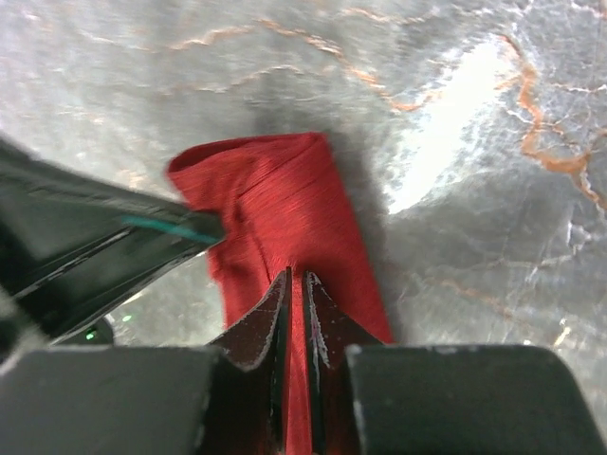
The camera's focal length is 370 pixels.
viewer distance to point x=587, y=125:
9.3 centimeters
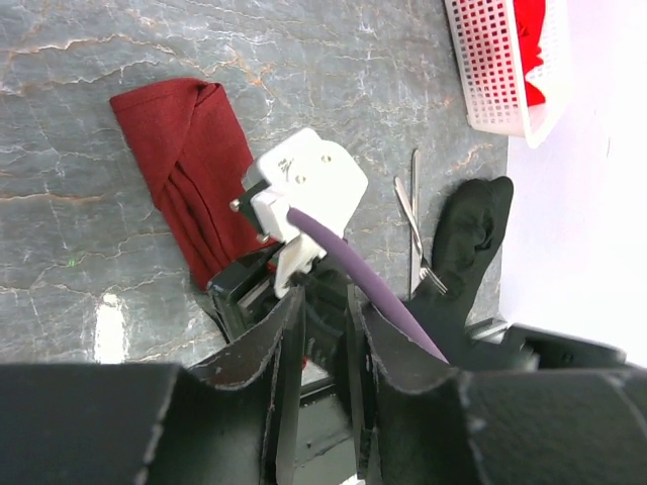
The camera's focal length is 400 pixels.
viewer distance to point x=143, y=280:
29.2 centimeters
